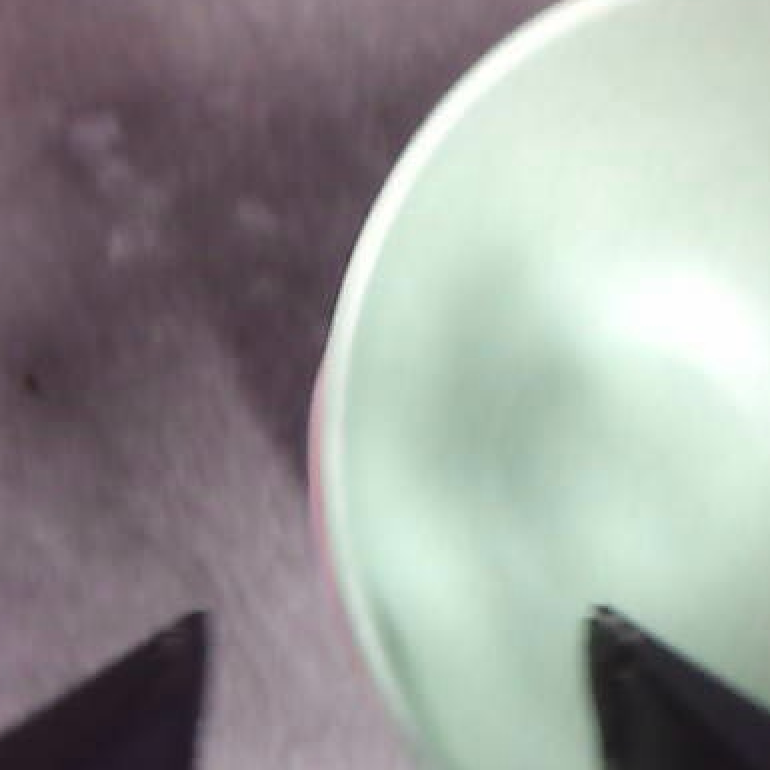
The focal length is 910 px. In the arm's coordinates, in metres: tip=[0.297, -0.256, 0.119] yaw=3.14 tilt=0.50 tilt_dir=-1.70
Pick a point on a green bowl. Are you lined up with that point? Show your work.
Green bowl: pixel (685, 433)
Going straight down, the gripper lands at: (393, 634)
Error right in the image ~ 0.080 m
Error up in the image ~ 0.045 m
Image right, in the arm's axes = (cos(yaw), sin(yaw)) = (cos(3.14), sin(3.14)) = (-1.000, 0.002)
Image up, in the arm's axes = (-sin(yaw), cos(yaw)) = (-0.002, -1.000)
Move = error right * image right + error up * image up = 0.080 * (-1.000, 0.002) + 0.045 * (-0.002, -1.000) = (-0.080, -0.045) m
Goal = tip + move = (0.297, -0.256) + (-0.080, -0.045) = (0.217, -0.301) m
Length of the move = sqrt((-0.080)**2 + (-0.045)**2) = 0.092 m
Lined up (within 0.02 m)? 0.092 >= 0.02, so no
